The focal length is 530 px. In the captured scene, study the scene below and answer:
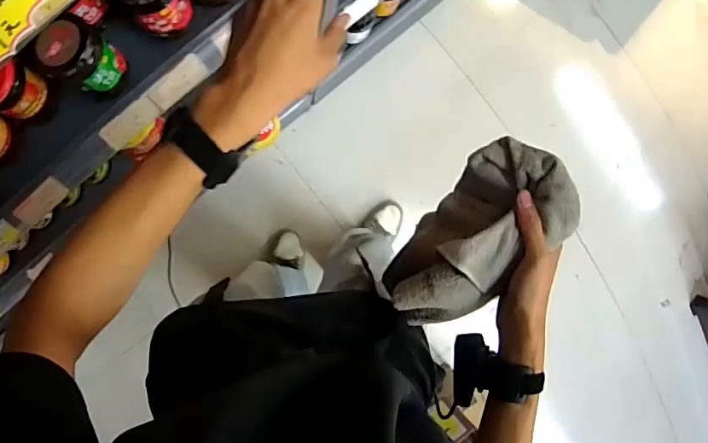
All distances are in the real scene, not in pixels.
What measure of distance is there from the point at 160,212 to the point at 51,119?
0.29 metres

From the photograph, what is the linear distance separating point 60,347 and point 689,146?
1.97 m

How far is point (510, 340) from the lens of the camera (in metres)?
0.49

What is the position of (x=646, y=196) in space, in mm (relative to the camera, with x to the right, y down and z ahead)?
(1050, -75, 1639)

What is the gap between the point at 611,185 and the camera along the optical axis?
1.63 meters

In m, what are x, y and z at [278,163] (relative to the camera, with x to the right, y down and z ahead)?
(-0.210, -0.161, 1.446)

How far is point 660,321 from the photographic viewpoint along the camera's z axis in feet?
5.53

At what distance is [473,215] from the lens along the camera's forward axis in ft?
1.70

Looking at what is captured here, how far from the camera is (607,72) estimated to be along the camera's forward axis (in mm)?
1606

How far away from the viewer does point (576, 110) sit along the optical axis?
160.3 centimetres

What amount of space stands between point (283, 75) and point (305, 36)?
0.119 feet

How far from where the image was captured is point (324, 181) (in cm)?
149.2

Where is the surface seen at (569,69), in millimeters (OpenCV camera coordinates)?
(747, -483, 1606)

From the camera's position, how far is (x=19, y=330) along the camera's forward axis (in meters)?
0.33

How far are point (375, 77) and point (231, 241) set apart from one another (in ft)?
2.03

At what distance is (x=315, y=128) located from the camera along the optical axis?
4.785 feet
